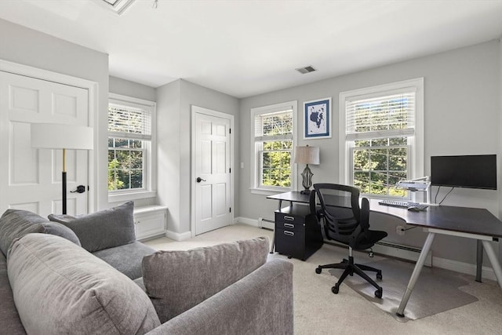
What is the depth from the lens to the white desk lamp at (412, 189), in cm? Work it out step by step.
Edges: (396, 186), (430, 186)
True size across the line of sight ≈ 36.9 cm
Size in pixels = 430 - 396 = 34 px
Focal length ≈ 230 px
Distance = focal length · true size / size in pixels = 230 · 36.9 / 34 = 249.6 cm
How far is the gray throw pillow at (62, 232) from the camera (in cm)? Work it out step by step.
Edges: (43, 226), (79, 239)
True size across the line of sight ≈ 21.3 cm
Size in pixels = √((79 - 43)² + (239 - 226)²) = 38 px
Distance = focal length · true size / size in pixels = 230 · 21.3 / 38 = 128.9 cm
